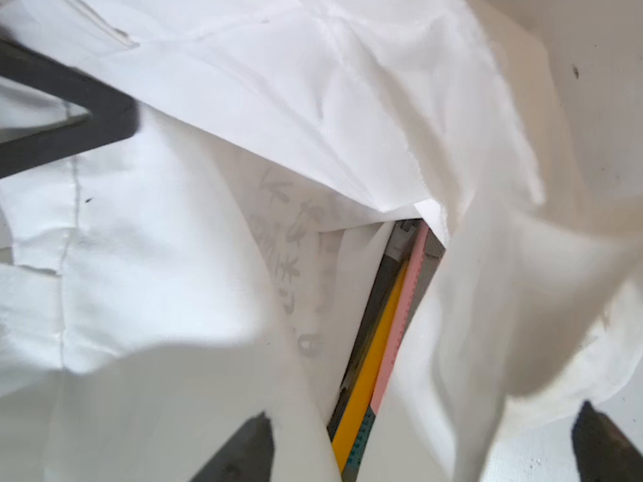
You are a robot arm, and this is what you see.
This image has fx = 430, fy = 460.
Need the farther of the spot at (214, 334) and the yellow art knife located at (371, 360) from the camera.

Farther: the yellow art knife located at (371, 360)

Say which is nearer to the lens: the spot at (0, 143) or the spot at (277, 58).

The nearer one is the spot at (277, 58).

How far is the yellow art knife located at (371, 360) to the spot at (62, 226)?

Looks like 0.202 m.

